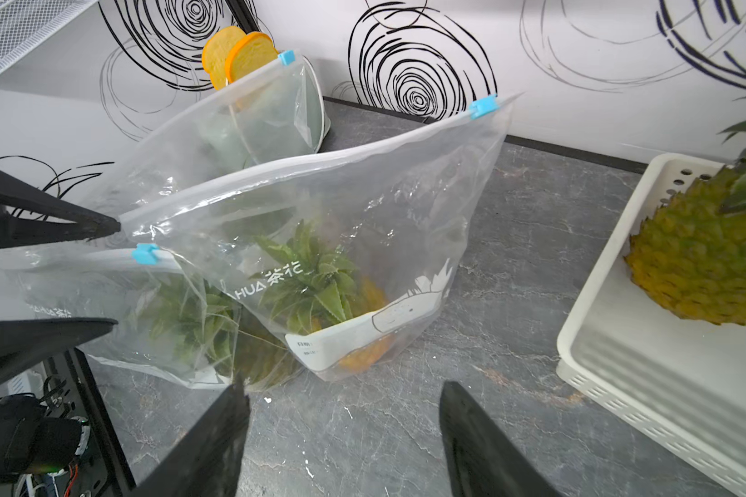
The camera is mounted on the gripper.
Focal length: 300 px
Q1. Between saying the white basket at pixel (693, 380) is on the photo's right and saying it is on the photo's left, which is accurate, the first or the second?
1: the second
2: the first
A1. 2

Q2. Would rotating the camera to the left push the pineapple at pixel (702, 229) further from the centre of view?
1: yes
2: no
A2. 1

